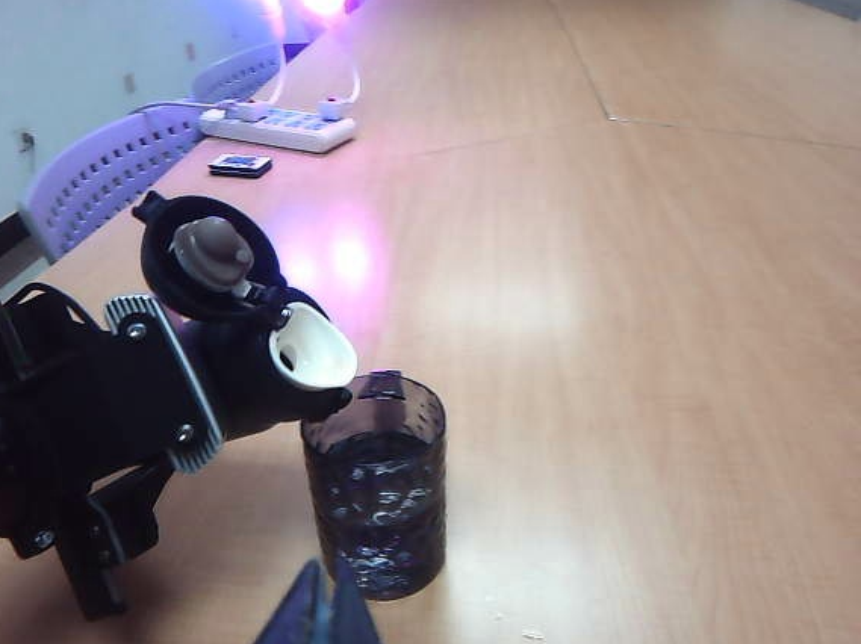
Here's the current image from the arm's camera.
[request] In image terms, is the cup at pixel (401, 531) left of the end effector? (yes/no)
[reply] no
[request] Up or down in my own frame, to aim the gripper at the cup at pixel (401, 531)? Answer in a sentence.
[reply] It's down.
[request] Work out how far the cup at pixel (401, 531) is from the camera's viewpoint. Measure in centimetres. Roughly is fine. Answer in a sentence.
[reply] That's 36 cm.
